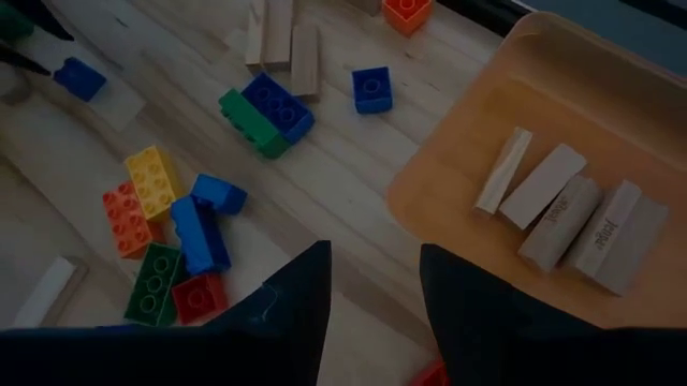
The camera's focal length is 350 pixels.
In a copy of this image mirrored top-to-bottom, is the small blue block at pixel x=373, y=97 to the left or right of the long wooden block at pixel x=564, y=162?
left
Would moving the small blue brick at pixel x=282, y=108 leftward in the camera view bring it horizontally closer to the long wooden block at pixel x=564, y=162?
no
